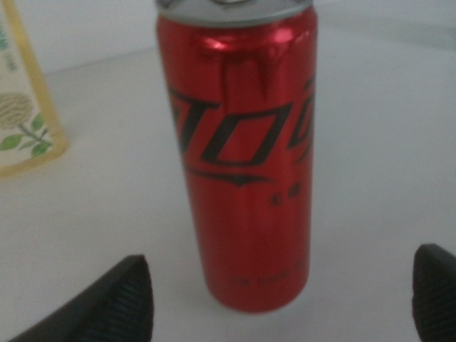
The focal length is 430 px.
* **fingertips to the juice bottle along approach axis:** 18.8 cm
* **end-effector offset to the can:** Left by 1.6 cm, up by 2.3 cm, forward by 4.6 cm
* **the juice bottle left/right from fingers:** Left by 18.0 cm
